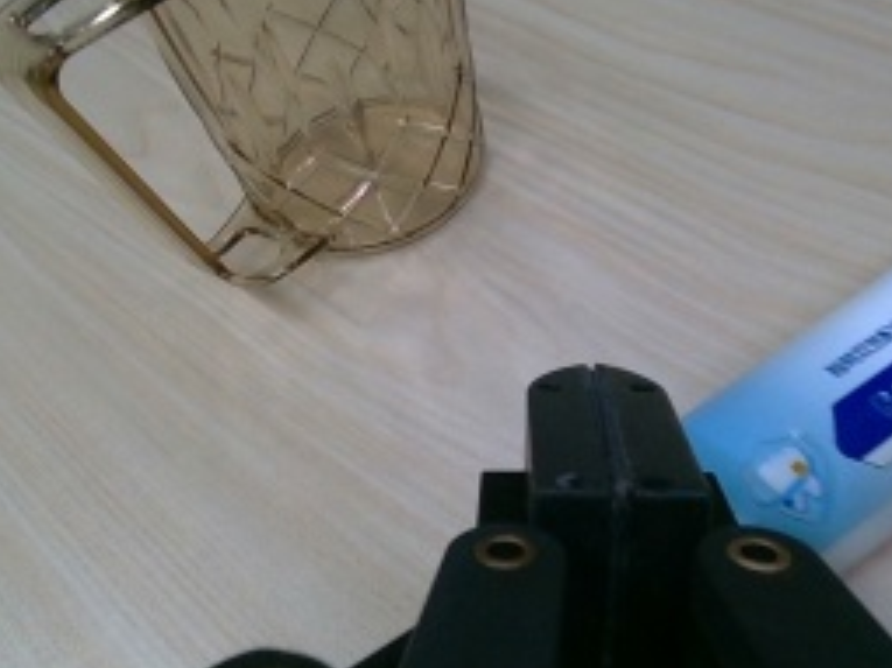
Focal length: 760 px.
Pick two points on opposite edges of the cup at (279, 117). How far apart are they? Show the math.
Actual size: about 10.3 cm
Opposite edges: (40, 117), (477, 117)
Apparent size = 477 - 40 = 437 px
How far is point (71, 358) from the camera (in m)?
0.208
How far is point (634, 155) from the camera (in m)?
0.224
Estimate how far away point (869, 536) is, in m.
0.139
